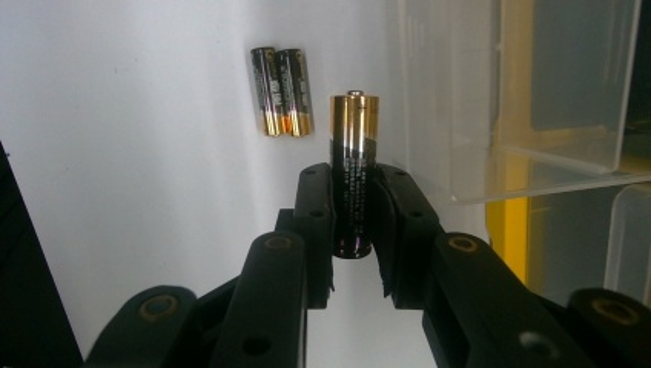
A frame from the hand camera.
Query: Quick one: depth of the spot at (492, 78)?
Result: around 214 mm
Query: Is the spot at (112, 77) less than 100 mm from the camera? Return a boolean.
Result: false
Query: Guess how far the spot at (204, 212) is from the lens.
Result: around 213 mm
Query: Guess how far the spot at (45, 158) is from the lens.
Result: around 193 mm
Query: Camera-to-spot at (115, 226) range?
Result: around 208 mm
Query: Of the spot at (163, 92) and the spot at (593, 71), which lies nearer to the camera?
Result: the spot at (593, 71)
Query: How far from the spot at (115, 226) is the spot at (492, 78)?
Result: around 257 mm
